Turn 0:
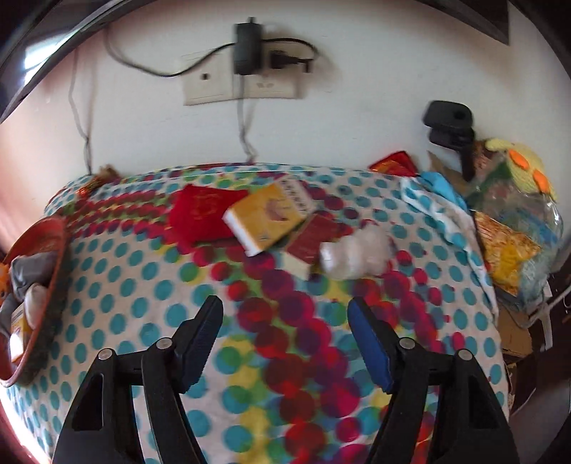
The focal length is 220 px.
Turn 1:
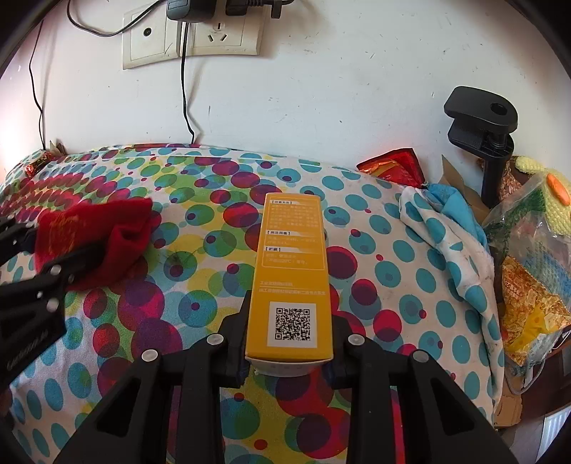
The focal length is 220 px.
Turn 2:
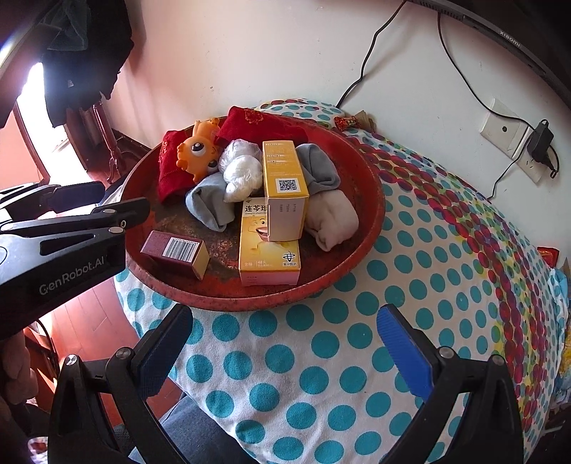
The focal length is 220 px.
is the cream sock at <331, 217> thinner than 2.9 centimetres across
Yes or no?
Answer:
no
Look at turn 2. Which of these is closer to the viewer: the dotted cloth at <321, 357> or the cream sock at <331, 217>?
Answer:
the dotted cloth
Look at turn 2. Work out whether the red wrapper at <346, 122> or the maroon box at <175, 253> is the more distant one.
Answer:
the red wrapper
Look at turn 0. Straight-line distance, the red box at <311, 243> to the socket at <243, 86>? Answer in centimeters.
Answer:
23.6 centimetres
